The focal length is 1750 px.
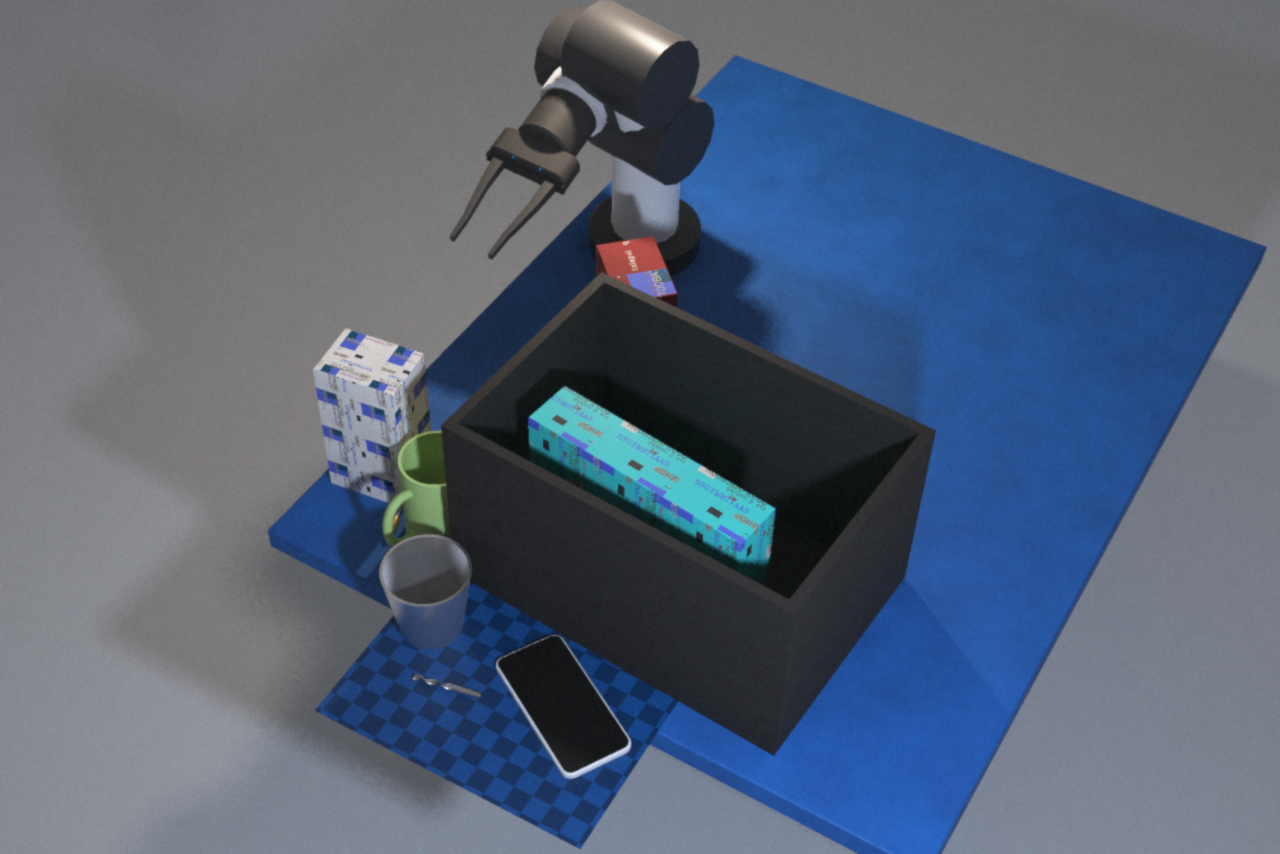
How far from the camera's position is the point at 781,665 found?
1536mm

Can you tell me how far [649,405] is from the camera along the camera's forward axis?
6.035 feet

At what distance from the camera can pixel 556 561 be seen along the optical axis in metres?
1.65

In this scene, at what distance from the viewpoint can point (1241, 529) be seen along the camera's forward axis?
2.68 meters

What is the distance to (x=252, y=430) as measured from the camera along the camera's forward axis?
277.8 cm

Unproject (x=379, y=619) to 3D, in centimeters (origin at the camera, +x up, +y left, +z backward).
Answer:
(-27.9, 37.7, -252.8)

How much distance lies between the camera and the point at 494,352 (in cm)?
199.8

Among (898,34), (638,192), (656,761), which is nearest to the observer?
(638,192)

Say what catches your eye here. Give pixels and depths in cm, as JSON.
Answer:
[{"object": "phone", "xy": [563, 706], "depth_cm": 166.0}]

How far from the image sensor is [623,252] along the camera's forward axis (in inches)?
72.99

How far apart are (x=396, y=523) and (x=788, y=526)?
0.41 m

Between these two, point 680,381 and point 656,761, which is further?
point 656,761

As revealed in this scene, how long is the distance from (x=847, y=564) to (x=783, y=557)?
0.789 ft

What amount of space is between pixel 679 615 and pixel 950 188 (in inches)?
34.31

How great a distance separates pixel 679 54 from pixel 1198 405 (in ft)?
4.49

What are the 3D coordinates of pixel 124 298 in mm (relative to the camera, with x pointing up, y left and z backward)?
(219, 880, -2981)

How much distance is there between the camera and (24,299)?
2.97m

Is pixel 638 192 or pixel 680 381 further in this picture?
pixel 638 192
